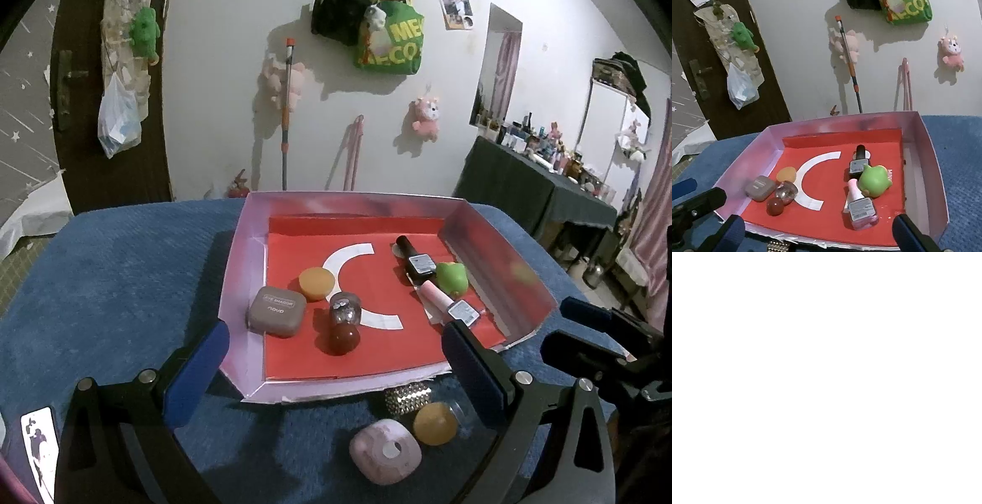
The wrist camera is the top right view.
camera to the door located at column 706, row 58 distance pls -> 86 centimetres
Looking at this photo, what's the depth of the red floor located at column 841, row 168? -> 31 centimetres
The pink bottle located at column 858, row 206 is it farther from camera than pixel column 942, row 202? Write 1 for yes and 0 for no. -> 1
